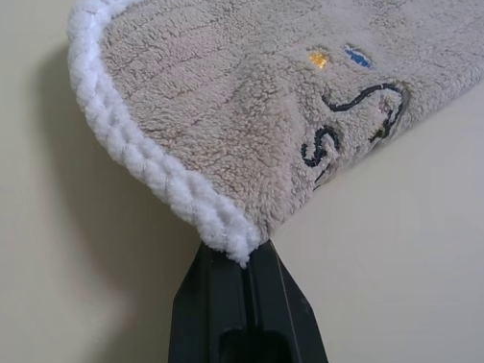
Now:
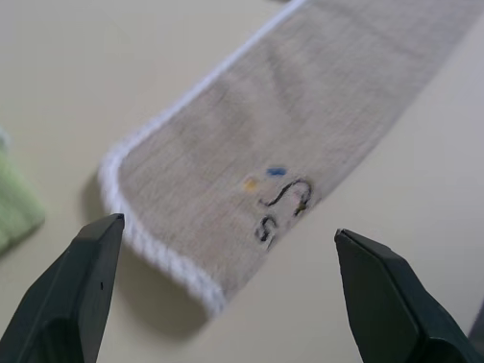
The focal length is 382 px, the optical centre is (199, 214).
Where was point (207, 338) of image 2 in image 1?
hidden
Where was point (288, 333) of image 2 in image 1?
[334, 326]
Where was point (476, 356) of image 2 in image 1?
on the gripper
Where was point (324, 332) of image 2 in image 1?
[393, 334]
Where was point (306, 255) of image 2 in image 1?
[379, 210]
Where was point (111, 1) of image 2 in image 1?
out of view
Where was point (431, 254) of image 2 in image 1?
out of view
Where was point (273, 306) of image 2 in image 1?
[315, 279]
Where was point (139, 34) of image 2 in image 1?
out of view
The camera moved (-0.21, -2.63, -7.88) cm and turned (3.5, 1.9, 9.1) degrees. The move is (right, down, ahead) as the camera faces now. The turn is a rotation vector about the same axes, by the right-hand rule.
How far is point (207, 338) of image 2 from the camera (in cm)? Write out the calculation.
Match in image 1: hidden, so can't triangulate
Depth ~ 19.7 cm
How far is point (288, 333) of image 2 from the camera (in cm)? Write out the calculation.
Match in image 1: (334, 326)
Lens distortion: small
With the camera's turn undone = (334, 326) rotated by (-3.5, -1.9, -9.1) degrees = (340, 328)
Shift in x = 340 - 288 = 52 px
Pixels from centre = 340 - 199 = 141 px
Depth = (focal length * move right - pixels from centre * move ahead) / shift = (382 * (-0.21) - 141 * (-7.88)) / 52 = (-80.22 - (-1111.08)) / 52 = 1030.86 / 52 = 19.8 cm
